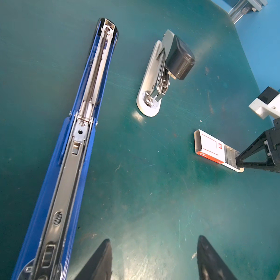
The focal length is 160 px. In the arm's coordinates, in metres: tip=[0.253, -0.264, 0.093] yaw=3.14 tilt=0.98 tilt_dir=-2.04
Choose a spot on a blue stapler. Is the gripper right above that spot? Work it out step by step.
Blue stapler: pixel (78, 144)
Going straight down, the gripper lands at: (106, 234)
Offset right in the image ~ -0.042 m
Offset up in the image ~ 0.070 m
Image right, in the arm's axes = (cos(yaw), sin(yaw)) = (cos(3.14), sin(3.14)) = (-1.000, 0.002)
Image up, in the arm's axes = (-sin(yaw), cos(yaw)) = (-0.002, -1.000)
Move = offset right * image right + offset up * image up = -0.042 * (-1.000, 0.002) + 0.070 * (-0.002, -1.000) = (0.042, -0.070) m
Goal = tip + move = (0.253, -0.264) + (0.042, -0.070) = (0.295, -0.334) m
Length of the move = sqrt(0.042**2 + (-0.070)**2) = 0.082 m
Lined up (within 0.02 m)? 0.082 >= 0.02, so no
